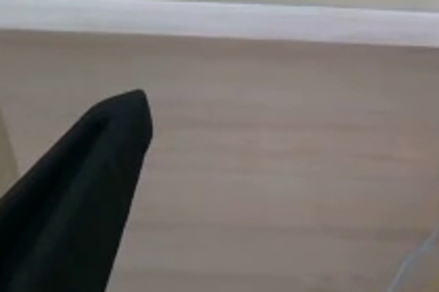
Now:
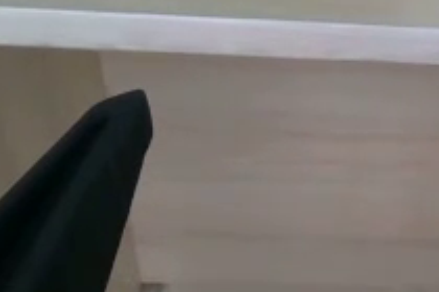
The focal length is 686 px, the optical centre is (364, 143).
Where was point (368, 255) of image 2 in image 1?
[267, 242]
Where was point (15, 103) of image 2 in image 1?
out of view
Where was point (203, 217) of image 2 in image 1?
hidden
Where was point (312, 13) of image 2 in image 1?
out of view
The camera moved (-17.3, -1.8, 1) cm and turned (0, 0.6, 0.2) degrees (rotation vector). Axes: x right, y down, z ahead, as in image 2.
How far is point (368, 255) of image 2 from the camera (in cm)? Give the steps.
Same point in image 1: (267, 242)
Lens distortion: small
Without the rotation = (267, 242) rotated by (0, -0.6, -0.2) degrees = (260, 243)
Parallax in x = 260 − 368 = -108 px
Pixels from centre = 260 − 364 = -104 px
Depth = (focal length × move right − pixels from centre × move ahead) / parallax = (686 × (-17.3) − (-104) × 1) / (-108) = (-11867.8 − (-104)) / (-108) = -11763.8 / (-108) = 108.9 cm
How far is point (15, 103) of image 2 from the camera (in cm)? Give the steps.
Same point in image 1: out of view, so can't triangulate
Estimated depth ≈ 63.0 cm
